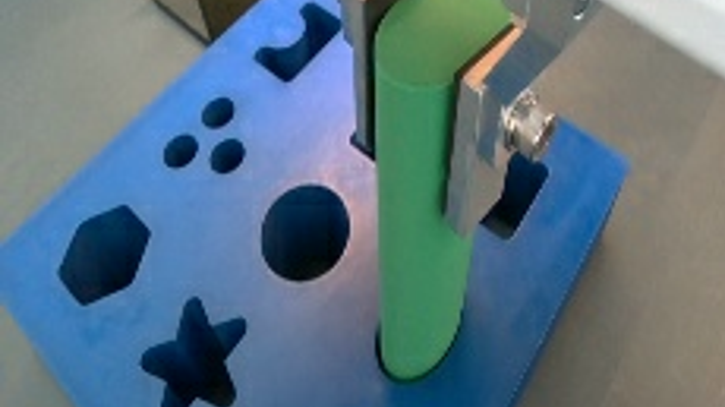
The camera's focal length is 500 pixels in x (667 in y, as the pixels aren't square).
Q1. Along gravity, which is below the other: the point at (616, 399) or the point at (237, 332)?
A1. the point at (616, 399)

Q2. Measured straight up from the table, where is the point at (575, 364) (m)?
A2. 0.000 m

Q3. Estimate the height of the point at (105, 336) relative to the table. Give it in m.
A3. 0.050 m

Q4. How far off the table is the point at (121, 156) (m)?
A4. 0.049 m

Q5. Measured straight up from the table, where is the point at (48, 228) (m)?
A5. 0.050 m

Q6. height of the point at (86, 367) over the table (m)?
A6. 0.050 m

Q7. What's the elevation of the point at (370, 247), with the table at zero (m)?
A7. 0.050 m

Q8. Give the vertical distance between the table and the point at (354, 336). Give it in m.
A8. 0.050 m

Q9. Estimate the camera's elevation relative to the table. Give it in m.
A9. 0.242 m

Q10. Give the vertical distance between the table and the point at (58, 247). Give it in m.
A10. 0.050 m

